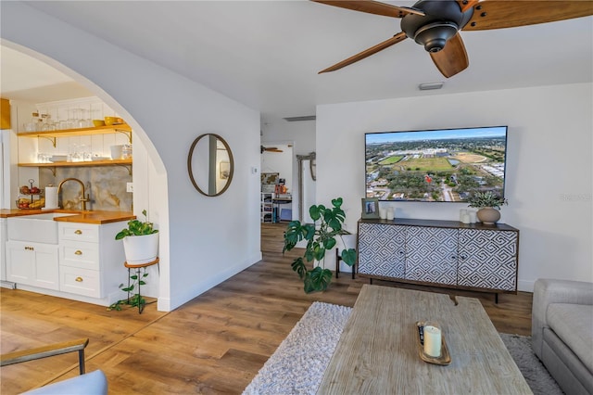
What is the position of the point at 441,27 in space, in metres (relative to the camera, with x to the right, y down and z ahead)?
(0.67, -0.79, 1.34)

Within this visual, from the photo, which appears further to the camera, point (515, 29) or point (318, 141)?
point (318, 141)

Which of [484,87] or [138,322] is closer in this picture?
[138,322]

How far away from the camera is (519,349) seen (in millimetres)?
2207

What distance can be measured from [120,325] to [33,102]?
11.2 ft

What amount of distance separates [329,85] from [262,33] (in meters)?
1.34

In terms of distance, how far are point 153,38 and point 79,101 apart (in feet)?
7.57

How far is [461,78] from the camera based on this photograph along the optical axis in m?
3.02

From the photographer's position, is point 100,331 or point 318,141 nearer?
point 100,331

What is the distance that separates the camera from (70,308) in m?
3.02

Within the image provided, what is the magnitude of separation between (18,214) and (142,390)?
290 cm

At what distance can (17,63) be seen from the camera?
8.82ft

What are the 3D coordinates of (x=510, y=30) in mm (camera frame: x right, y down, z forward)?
(1500, -1175, 2021)

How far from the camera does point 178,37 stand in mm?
2172

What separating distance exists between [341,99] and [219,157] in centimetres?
178

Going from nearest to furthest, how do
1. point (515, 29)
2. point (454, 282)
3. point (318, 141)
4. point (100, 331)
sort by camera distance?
point (515, 29), point (100, 331), point (454, 282), point (318, 141)

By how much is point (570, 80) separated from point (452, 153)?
53.1 inches

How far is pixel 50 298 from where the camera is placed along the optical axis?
3.28m

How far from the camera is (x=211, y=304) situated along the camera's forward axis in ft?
10.1

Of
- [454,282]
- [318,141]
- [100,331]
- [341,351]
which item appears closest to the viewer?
[341,351]

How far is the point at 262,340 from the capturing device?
2.39 m

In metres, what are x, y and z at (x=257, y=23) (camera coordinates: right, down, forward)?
(-0.27, -1.18, 1.95)

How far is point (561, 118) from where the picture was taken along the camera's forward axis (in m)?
3.29
